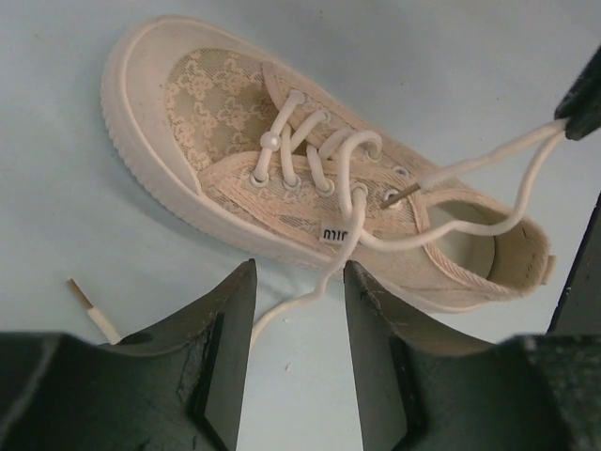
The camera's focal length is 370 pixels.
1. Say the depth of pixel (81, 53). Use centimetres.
19.7 cm
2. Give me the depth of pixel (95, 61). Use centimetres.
19.9 cm
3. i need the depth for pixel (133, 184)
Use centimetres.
20.3 cm
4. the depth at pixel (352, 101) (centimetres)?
24.9 cm
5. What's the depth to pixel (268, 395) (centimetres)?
22.3 cm
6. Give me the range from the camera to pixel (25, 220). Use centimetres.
18.6 cm
